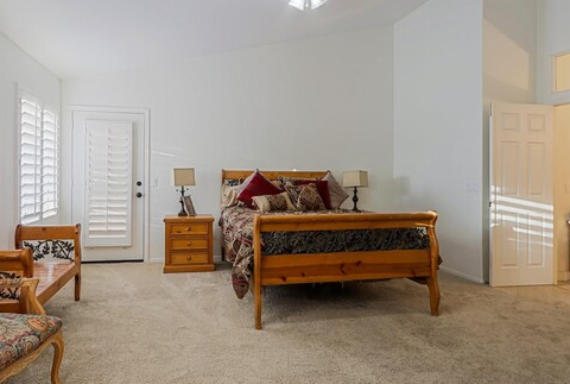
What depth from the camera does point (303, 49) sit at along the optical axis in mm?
5764

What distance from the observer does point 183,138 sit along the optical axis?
211 inches

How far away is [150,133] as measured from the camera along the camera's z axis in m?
5.25

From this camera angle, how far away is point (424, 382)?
7.92 ft

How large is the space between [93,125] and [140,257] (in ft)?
6.22

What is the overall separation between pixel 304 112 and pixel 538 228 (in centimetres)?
317

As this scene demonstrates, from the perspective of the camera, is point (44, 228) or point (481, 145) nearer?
point (44, 228)

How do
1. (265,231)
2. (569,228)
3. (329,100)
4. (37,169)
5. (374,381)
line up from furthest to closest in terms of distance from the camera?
(329,100)
(569,228)
(37,169)
(265,231)
(374,381)

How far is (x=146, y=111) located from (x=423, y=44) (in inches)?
152

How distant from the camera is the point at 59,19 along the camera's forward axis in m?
3.28

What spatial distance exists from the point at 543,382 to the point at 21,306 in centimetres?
305

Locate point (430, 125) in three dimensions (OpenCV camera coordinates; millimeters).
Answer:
(1906, -889, 5381)

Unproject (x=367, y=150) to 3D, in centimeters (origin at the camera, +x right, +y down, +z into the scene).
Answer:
(123, -64, 606)

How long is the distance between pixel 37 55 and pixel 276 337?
3.82 m

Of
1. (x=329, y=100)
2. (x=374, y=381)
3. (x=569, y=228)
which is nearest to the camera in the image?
(x=374, y=381)

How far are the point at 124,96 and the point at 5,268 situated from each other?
126 inches

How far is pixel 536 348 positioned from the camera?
2952 millimetres

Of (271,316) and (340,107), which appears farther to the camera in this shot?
(340,107)

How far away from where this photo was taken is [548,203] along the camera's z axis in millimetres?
4673

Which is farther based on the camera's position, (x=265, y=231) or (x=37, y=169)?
(x=37, y=169)

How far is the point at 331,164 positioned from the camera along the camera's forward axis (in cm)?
593

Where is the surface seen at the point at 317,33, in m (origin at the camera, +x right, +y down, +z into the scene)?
(0.46, -2.29, 5.66)

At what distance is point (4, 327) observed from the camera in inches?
71.4
